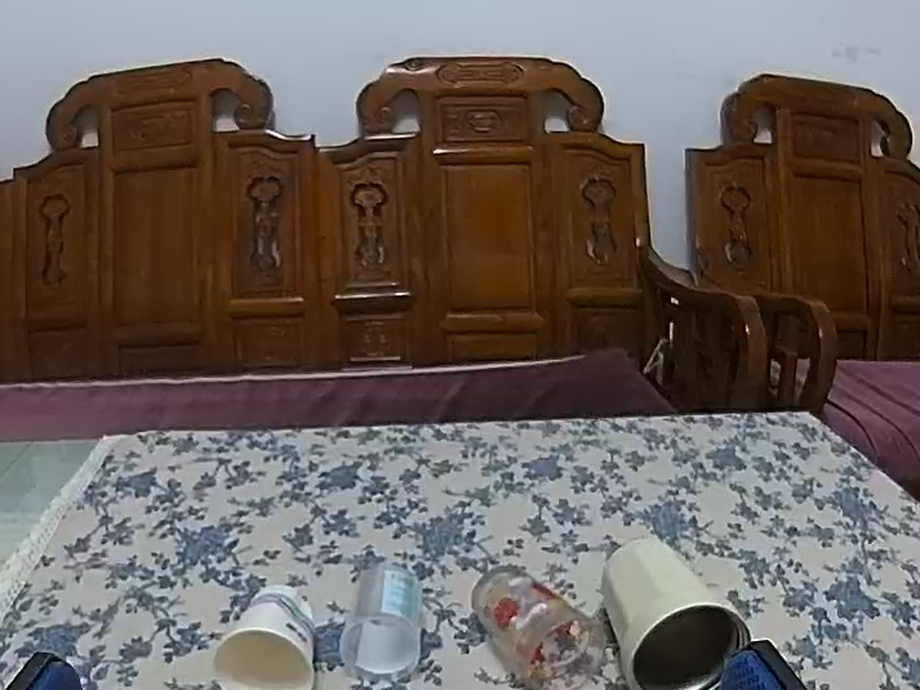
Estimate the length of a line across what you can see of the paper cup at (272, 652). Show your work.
True span ≈ 7.0 cm
Edge pixels: (234, 624), (314, 683)
Span in the image = √((314 - 234)² + (683 - 624)²) = 99 px
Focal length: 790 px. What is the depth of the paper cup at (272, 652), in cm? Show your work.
Distance from the camera = focal length × true span / span in the image = 790 × 7.0 / 99 = 55.9 cm
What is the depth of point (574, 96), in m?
1.570
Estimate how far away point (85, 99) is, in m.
1.572
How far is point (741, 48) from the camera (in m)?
1.541
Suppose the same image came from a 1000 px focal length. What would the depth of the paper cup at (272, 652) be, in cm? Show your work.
Distance from the camera = focal length × true span / span in the image = 1000 × 7.0 / 99 = 70.7 cm
